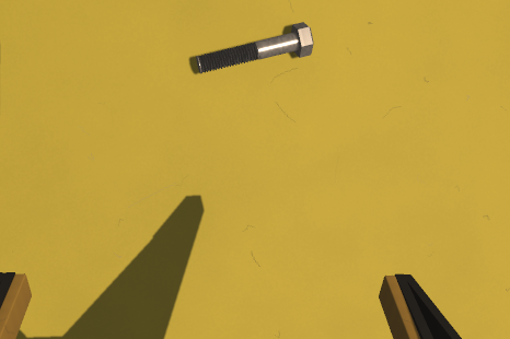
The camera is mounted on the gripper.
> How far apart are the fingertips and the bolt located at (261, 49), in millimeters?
roughly 99 mm
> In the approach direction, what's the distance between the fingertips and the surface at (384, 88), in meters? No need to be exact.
roughly 0.10 m
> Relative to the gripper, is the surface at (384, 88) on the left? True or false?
false
